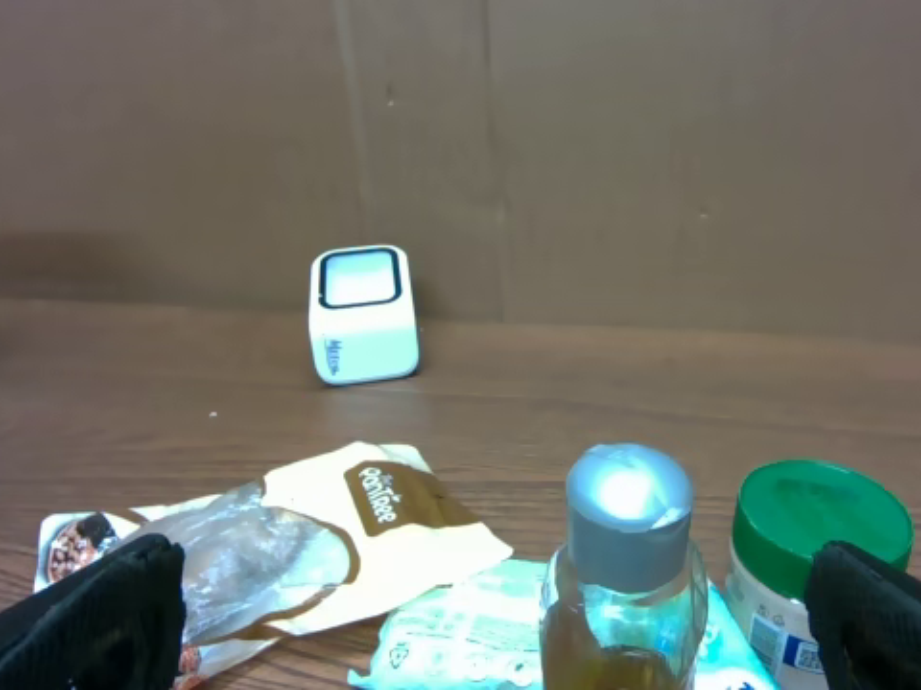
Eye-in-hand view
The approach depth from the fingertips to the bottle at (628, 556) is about 3.8cm.
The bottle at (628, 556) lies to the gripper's right.
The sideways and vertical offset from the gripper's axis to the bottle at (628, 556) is 2.7cm to the right and 3.4cm down.
